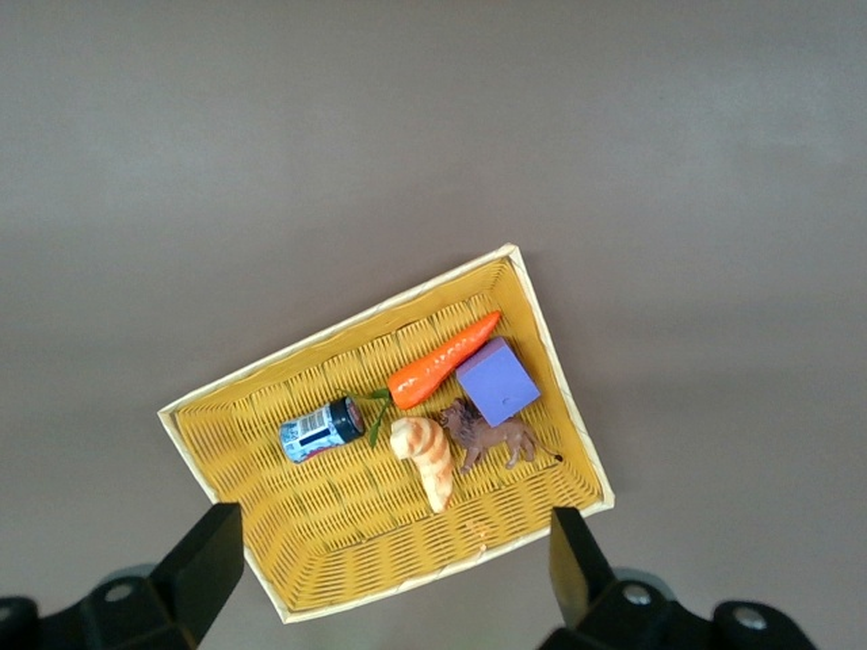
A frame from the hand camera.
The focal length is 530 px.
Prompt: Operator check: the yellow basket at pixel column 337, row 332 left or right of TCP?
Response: The yellow basket at pixel column 337, row 332? left.

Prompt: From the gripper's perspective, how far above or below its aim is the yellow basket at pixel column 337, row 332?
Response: Around 1.5 cm up, I think.

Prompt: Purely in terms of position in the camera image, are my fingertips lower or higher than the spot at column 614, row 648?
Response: In the camera image, the fingertips appear higher than the spot at column 614, row 648.

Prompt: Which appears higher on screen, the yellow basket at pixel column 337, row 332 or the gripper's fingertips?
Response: In the photo, the yellow basket at pixel column 337, row 332 appears higher than the gripper's fingertips.

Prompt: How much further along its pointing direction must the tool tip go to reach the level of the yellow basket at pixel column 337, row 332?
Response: 34.5 cm more.

